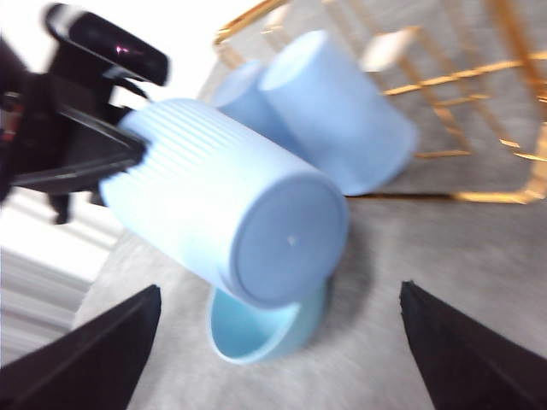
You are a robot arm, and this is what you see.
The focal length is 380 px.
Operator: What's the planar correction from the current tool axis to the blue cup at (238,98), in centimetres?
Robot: Left 3.4 centimetres, then up 3.9 centimetres
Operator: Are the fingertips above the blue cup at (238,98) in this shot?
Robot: No
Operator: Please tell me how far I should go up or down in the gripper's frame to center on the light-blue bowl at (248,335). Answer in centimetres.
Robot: Down 16.2 centimetres
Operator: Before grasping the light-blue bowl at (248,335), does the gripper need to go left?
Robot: Yes
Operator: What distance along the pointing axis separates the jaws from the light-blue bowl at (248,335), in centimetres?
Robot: 17.5 centimetres
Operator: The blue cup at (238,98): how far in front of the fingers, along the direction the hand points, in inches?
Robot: 8.5 inches
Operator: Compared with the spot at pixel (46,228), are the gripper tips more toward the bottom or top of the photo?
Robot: Bottom
